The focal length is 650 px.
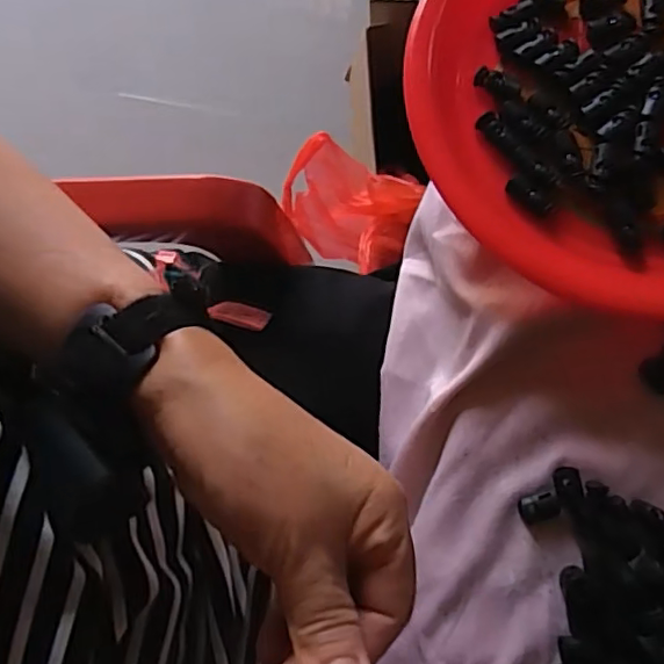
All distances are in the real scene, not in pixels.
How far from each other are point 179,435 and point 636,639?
23.8cm

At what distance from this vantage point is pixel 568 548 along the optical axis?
33.1 centimetres

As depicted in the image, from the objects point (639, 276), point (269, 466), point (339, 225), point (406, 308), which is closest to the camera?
point (269, 466)

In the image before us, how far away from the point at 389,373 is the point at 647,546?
0.172 meters

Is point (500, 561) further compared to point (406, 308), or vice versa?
point (406, 308)

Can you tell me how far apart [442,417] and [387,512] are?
4.03 inches

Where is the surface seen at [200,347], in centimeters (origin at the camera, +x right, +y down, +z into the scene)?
(-5.1, 0.6, 26.6)

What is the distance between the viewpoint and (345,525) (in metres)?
0.245

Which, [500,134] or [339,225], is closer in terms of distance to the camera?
[500,134]

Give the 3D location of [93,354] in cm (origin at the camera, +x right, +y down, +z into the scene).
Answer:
(-9.1, 0.8, 26.7)

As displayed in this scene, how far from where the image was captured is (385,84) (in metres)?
0.730

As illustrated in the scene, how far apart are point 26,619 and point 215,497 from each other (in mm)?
102

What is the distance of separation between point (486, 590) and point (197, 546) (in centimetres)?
15.0

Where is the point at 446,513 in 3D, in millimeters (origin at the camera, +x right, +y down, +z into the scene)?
(60, 93, 339)

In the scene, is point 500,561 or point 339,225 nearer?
point 500,561

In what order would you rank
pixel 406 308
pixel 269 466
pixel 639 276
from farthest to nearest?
pixel 406 308 > pixel 639 276 > pixel 269 466

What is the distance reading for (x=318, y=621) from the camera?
23.9cm

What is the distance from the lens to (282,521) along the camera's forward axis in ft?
0.785

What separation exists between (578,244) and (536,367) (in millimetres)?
69

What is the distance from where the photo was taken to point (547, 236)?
1.076 feet

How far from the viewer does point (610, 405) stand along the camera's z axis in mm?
337

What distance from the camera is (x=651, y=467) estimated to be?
330 millimetres

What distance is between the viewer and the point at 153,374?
0.842ft
